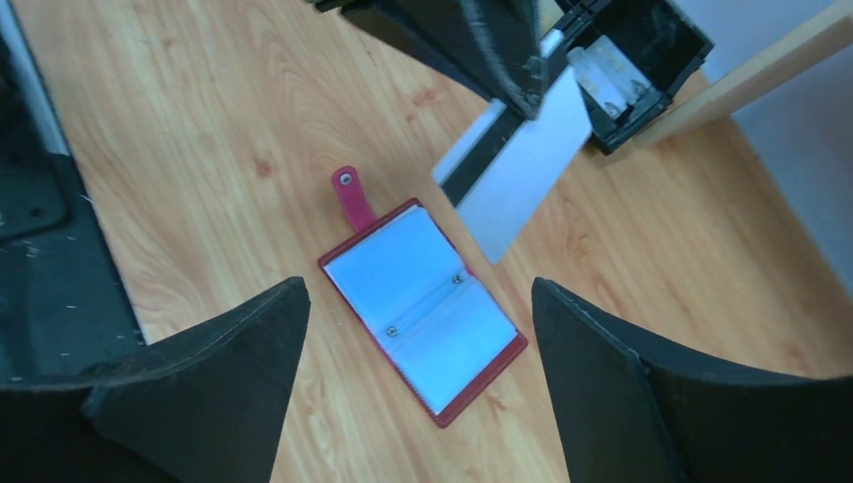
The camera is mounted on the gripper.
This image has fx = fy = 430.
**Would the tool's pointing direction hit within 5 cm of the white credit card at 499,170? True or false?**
True

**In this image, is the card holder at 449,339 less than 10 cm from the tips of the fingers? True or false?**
False

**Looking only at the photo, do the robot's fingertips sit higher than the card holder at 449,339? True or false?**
True

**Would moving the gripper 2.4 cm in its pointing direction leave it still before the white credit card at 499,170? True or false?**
True

